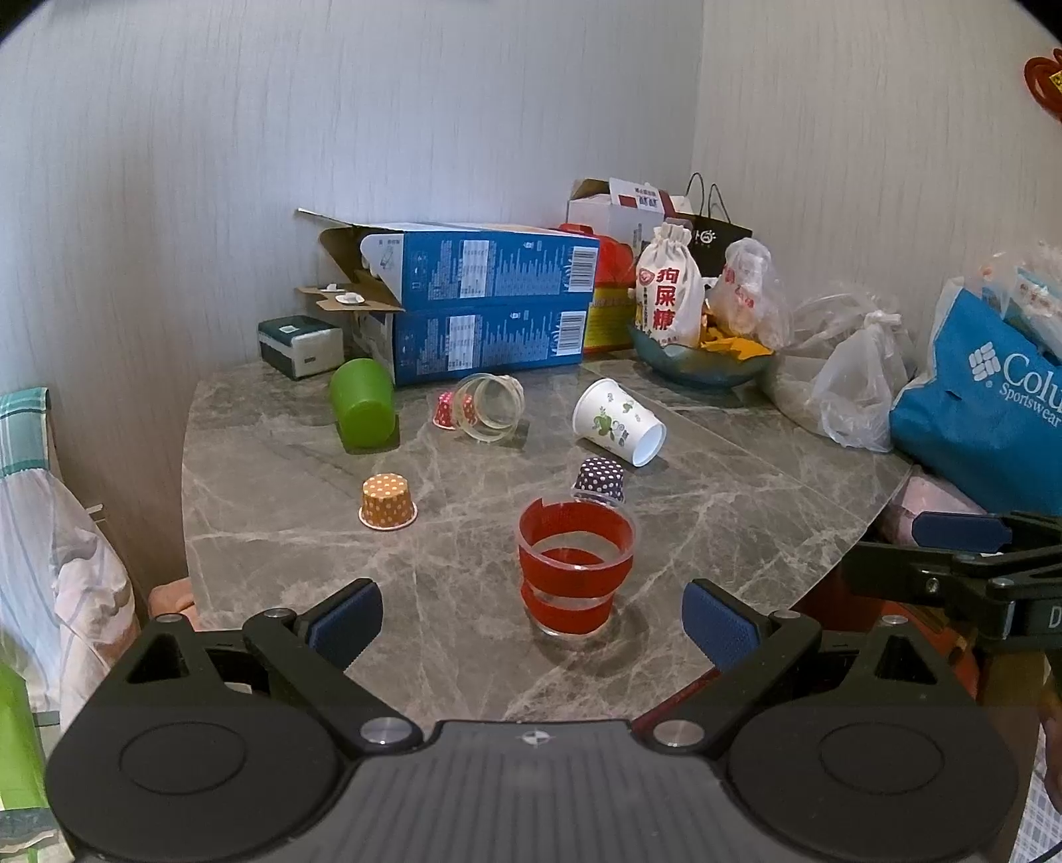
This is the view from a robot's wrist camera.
- To crop this photo so the white paper cup at [606, 417] is cut out but the green plastic cup at [359, 391] stays in, which side should be trimmed: right or left?
= right
- Hit the green plastic cup at [359, 391] sideways toward the nearest side edge of the frame. Which way is that, right or left?
= left
- Which direction would be a mistaken instruction for sliding from the white paper cup at [606, 417] over to the orange dotted cup at [389, 508] in this image, left or right?
= right
